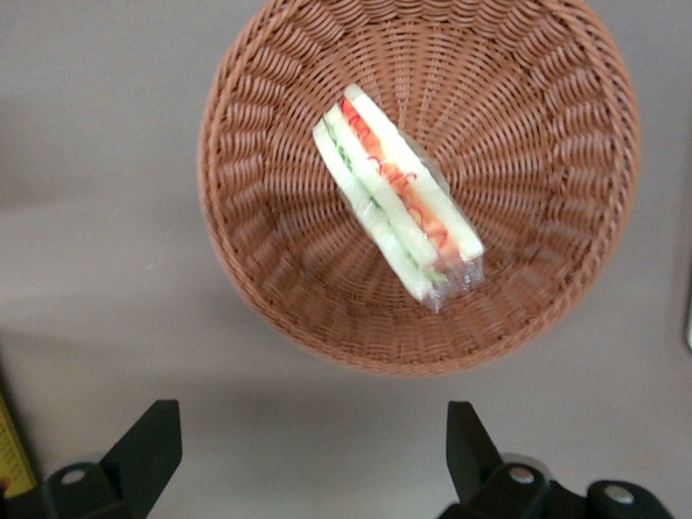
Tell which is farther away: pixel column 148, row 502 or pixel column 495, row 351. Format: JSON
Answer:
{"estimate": "pixel column 495, row 351"}
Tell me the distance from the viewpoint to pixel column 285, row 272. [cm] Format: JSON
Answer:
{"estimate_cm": 35.9}
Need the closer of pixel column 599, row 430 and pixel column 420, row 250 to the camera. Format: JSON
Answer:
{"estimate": "pixel column 420, row 250"}
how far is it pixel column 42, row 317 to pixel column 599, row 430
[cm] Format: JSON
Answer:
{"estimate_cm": 53.0}
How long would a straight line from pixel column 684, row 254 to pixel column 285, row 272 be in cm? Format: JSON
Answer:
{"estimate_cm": 32.5}
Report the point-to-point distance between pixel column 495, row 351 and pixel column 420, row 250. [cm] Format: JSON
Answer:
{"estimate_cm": 13.9}
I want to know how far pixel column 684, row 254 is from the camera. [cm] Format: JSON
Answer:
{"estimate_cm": 36.5}
